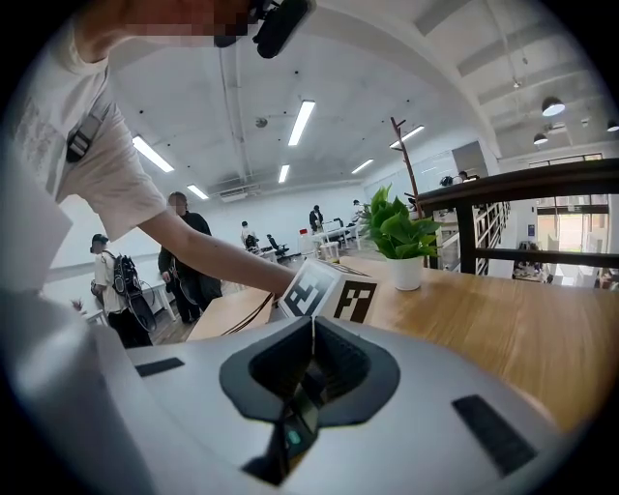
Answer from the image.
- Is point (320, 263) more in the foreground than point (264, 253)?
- yep
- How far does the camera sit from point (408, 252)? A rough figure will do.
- 33 cm
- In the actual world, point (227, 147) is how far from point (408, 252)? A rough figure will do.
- 434 cm
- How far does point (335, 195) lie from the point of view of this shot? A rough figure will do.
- 630 cm
